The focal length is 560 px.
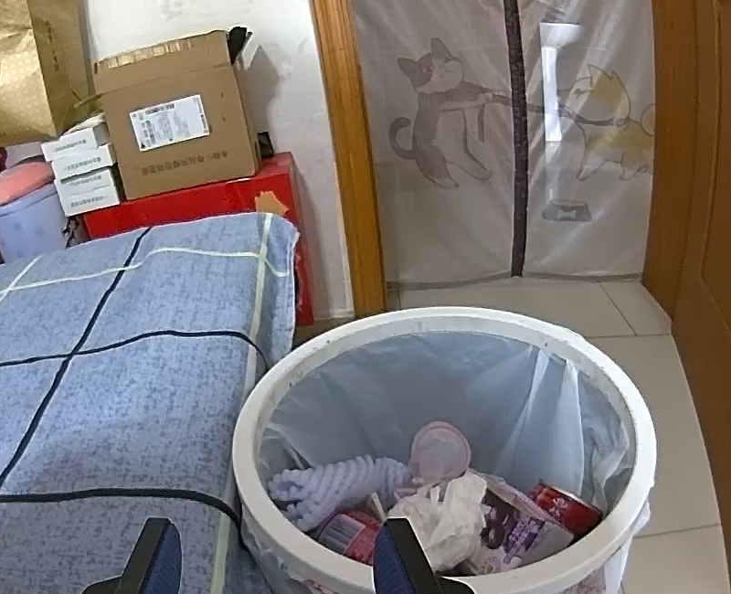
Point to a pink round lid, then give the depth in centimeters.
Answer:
(439,453), 40.8 centimeters

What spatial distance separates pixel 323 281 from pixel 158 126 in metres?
0.499

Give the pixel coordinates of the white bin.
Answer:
(536, 584)

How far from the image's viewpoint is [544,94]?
1.316 m

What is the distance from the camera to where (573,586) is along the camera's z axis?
8.32 inches

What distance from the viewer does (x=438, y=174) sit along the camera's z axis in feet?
4.678

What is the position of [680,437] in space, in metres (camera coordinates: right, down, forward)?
(0.640, 0.244, 0.975)

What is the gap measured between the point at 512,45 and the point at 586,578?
130.0cm

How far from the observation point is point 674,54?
111.9 centimetres

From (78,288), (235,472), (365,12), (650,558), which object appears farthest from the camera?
(365,12)

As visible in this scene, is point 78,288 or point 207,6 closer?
point 78,288

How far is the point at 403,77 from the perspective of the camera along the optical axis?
1.302 metres

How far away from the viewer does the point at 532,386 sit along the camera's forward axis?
0.384m

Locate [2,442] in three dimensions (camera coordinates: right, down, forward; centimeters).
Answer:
(-24.6, 9.3, 31.6)

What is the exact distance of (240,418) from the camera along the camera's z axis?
32.1 cm

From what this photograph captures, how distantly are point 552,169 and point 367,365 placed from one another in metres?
1.185

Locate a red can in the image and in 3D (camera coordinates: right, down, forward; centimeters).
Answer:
(566, 506), at (12.3, 11.7, 30.2)

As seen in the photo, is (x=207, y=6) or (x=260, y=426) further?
(x=207, y=6)

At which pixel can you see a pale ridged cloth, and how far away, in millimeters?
(338, 480), 329 millimeters

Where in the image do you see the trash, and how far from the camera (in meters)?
(437, 512), 0.284 meters

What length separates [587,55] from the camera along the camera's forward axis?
126.1 cm

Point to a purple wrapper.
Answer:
[519,529]

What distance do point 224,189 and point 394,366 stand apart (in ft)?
2.150
